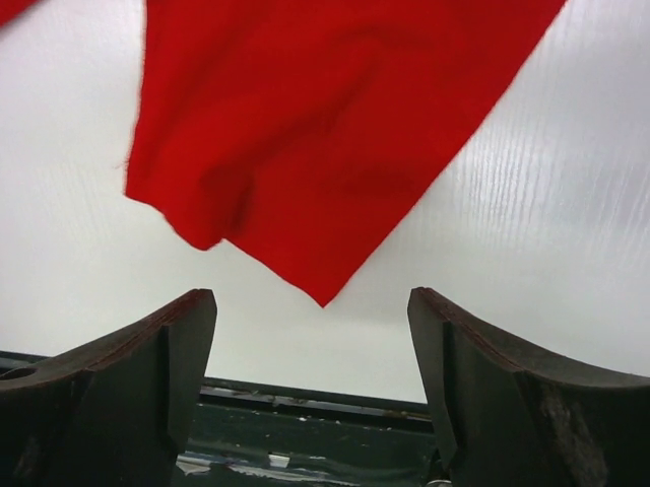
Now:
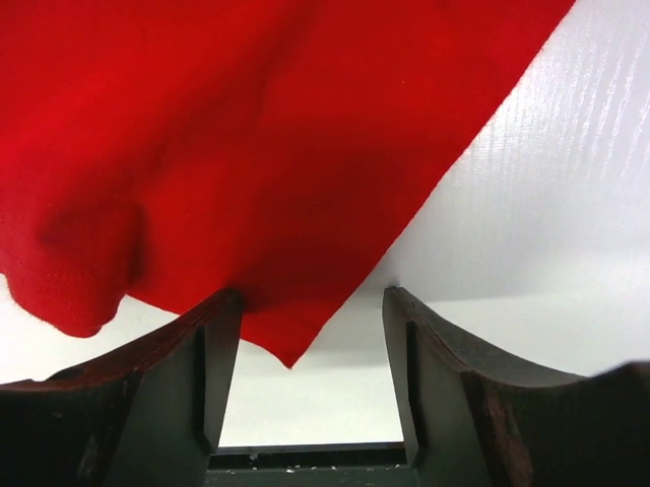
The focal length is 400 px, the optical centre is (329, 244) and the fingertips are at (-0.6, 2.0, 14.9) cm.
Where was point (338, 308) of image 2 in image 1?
[363, 266]
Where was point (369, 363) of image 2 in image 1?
[381, 320]
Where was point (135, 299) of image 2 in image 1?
[228, 242]
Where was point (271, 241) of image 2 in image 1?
[325, 209]
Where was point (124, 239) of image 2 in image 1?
[237, 194]
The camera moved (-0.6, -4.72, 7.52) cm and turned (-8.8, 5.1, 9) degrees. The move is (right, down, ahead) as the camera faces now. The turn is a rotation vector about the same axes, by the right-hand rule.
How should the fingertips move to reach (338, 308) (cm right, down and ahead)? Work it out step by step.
Same point in image 1: (363, 266)
Lens distortion: small
With the camera's turn undone = (363, 266) rotated by (8.8, -5.1, -9) degrees = (326, 202)
Disparity in y = 202 − 308 = -106 px
Pixels from centre = 202 − 244 = -42 px
Depth = (focal length × move down − pixels from centre × move ahead) / disparity = (400 × (-4.72) − (-42) × 7.52) / (-106) = (-1888 − (-315.84)) / (-106) = -1572.16 / (-106) = 14.8 cm
Right of the camera = (x − centre x) × depth / focal length = (338 − 329) × 14.8 / 400 = 0.3 cm
Down from the camera = (y − centre y) × depth / focal length = (308 − 244) × 14.8 / 400 = 2.4 cm
From the fingertips = (right, down, depth) − fingertips = (0.3, 2.4, 14.8) − (-0.6, 2.0, 14.9) = (0.9, 0.4, -0.1) cm
Between the fingers? yes
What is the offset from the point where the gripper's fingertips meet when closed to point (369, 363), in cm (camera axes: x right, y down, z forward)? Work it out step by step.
Same point in image 1: (381, 320)
Lens distortion: small
With the camera's turn undone = (381, 320) rotated by (8.8, -5.1, -9) degrees = (351, 251)
Disparity in y = 251 − 363 = -112 px
Pixels from centre = 251 − 244 = 7 px
Depth = (focal length × move down − pixels from centre × move ahead) / disparity = (400 × (-4.72) − 7 × 7.52) / (-112) = (-1888 − 52.64) / (-112) = -1940.64 / (-112) = 17.3 cm
Right of the camera = (x − centre x) × depth / focal length = (369 − 329) × 17.3 / 400 = 1.7 cm
Down from the camera = (y − centre y) × depth / focal length = (363 − 244) × 17.3 / 400 = 5.1 cm
From the fingertips = (right, down, depth) − fingertips = (1.7, 5.1, 17.3) − (-0.6, 2.0, 14.9) = (2.3, 3.1, 2.4) cm
Between the fingers? no
